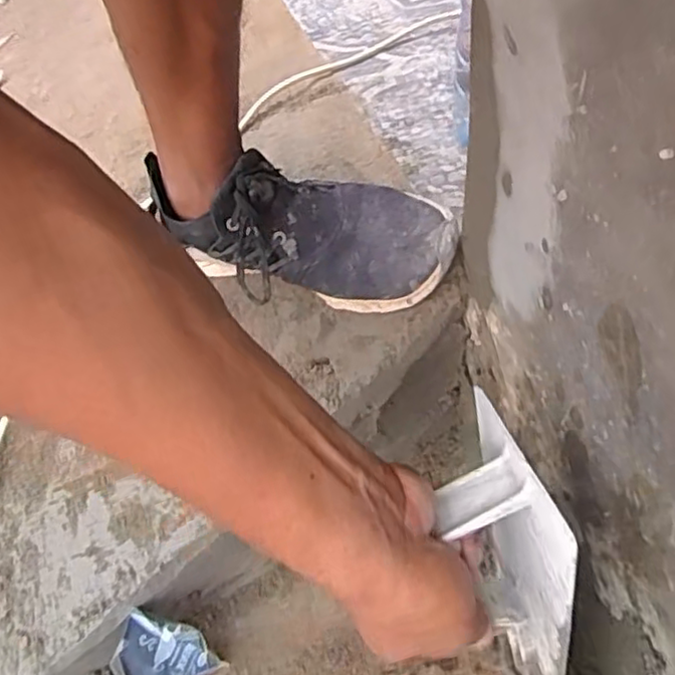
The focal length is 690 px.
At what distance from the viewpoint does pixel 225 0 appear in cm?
45.5

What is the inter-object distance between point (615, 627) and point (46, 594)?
408 mm

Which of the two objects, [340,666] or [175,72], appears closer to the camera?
[175,72]

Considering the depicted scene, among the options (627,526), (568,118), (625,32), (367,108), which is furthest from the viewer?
(367,108)

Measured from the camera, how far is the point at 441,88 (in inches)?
29.02

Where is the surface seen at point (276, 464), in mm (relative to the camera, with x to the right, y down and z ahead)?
(-25, 53, 288)

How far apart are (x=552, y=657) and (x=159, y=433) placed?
27.4 cm

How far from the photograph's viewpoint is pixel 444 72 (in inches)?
29.75

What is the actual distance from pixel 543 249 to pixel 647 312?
0.095 m

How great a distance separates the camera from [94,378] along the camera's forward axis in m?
0.248

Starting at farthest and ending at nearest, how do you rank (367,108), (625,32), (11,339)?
(367,108)
(625,32)
(11,339)

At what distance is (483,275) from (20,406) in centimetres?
33.6

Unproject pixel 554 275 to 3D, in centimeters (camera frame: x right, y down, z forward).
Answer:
(12.4, -3.5, 39.1)

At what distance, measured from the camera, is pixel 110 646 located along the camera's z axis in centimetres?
50.8

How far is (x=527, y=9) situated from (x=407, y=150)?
31.0cm

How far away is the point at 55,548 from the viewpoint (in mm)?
549

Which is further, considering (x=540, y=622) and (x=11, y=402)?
(x=540, y=622)

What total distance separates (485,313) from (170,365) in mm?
298

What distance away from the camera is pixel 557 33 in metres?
0.329

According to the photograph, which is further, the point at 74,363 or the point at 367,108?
the point at 367,108

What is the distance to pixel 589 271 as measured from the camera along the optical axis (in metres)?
0.352

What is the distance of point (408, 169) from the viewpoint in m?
0.635

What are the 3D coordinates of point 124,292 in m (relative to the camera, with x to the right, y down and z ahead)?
(-0.079, -0.017, 0.255)
